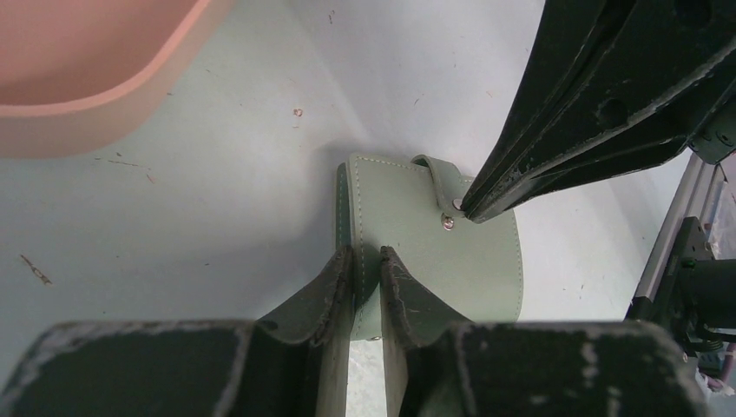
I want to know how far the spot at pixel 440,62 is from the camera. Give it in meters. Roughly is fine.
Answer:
Approximately 0.23 meters.
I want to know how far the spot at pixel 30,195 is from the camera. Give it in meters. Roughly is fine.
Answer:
Approximately 0.11 meters.
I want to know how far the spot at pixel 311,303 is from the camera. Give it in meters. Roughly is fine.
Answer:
Approximately 0.09 meters.
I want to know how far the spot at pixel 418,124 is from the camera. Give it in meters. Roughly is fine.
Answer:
Approximately 0.20 meters.
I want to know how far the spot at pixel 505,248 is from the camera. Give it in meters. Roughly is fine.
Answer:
Approximately 0.19 meters.
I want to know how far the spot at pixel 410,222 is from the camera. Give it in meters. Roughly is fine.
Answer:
Approximately 0.16 meters.
